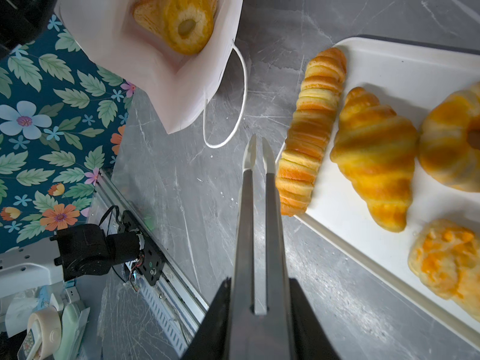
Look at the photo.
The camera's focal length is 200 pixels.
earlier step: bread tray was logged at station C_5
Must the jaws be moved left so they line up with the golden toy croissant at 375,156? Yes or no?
no
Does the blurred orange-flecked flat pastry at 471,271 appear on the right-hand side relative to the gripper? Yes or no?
yes
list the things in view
breads, white tray, paper bag, gripper, floral cloth
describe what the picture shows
A gripper points over a grey marbled surface with several breads on a white tray to the right, a pale bag holding more bread at the top, and a floral pattern on the left.
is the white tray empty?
no, it has breads on it
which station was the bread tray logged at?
C_5
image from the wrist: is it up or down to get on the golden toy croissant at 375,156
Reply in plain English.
Up in the wrist-cam view.
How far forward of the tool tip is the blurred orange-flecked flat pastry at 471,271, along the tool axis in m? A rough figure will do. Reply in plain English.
That'd be 0.04m.
